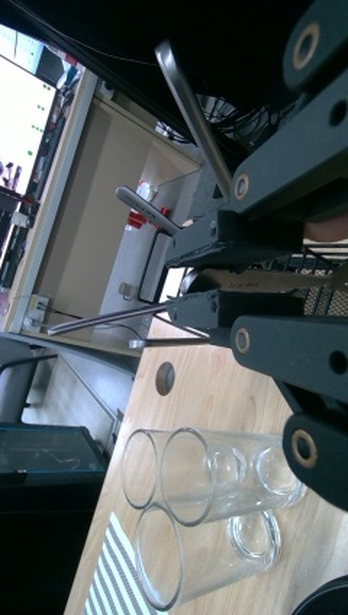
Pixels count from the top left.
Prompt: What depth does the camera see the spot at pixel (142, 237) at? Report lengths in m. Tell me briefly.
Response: Estimated at 2.24 metres.

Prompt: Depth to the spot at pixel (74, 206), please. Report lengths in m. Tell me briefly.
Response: I'd estimate 1.52 metres.

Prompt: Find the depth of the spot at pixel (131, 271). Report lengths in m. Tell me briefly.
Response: I'd say 2.25 metres.

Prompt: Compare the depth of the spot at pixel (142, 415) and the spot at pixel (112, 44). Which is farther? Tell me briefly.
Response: The spot at pixel (112, 44), it's more distant.

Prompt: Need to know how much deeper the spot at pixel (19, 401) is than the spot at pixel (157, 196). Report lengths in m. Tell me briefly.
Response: Close to 0.79 metres.

